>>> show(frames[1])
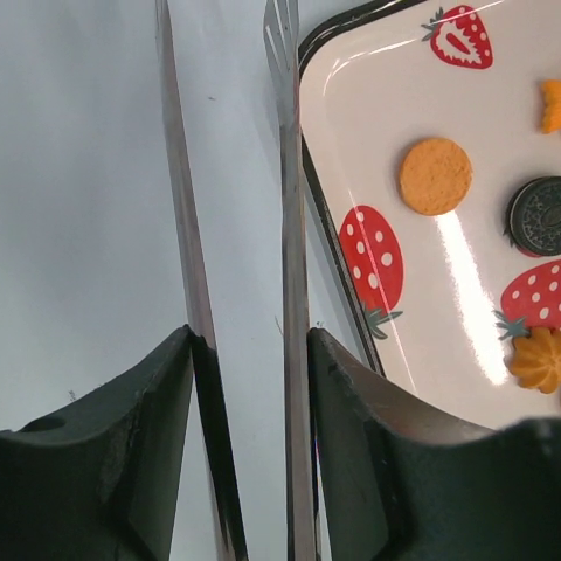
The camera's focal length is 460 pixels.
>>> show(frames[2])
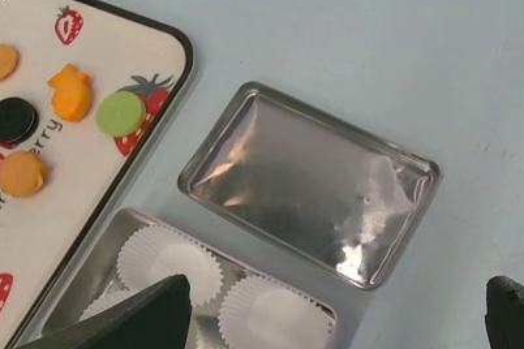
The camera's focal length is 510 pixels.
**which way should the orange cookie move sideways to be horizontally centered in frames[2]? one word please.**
right

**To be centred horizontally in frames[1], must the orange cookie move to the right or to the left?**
left

